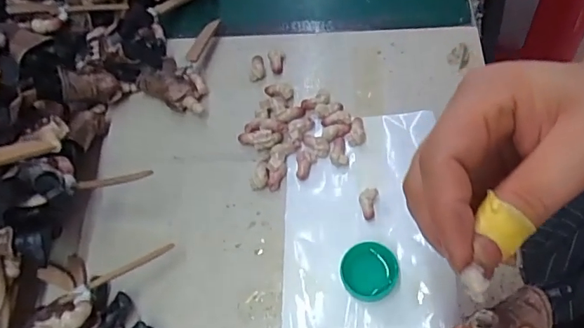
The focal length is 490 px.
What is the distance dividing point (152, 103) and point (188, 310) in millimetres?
147

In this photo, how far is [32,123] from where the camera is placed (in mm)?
305

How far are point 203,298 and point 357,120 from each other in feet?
0.474

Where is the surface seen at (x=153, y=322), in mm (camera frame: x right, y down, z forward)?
(-75, 89, 287)

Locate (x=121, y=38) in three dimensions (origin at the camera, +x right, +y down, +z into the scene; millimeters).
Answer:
(-109, -83, 347)

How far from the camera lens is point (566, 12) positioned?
96.2 centimetres

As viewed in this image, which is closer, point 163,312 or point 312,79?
point 163,312

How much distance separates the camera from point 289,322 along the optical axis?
274mm

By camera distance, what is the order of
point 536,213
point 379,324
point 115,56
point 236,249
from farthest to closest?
point 115,56 → point 236,249 → point 379,324 → point 536,213

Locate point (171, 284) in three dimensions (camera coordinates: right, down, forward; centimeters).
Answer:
(-6.8, 7.1, 29.7)

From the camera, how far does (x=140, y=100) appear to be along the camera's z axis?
0.361m

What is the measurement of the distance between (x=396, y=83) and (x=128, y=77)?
0.182m

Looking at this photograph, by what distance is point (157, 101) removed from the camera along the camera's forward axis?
14.03 inches

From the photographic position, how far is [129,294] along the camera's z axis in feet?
0.973

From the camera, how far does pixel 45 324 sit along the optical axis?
250 mm

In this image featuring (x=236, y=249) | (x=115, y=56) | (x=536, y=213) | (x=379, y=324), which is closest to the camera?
(x=536, y=213)

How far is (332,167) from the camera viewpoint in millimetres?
313

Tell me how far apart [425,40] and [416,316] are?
19.8 centimetres

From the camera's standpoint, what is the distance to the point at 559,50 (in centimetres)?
105.7

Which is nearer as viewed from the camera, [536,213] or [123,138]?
[536,213]

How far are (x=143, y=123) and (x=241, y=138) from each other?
71 millimetres

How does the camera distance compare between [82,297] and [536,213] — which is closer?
[536,213]

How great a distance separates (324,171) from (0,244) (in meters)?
0.173
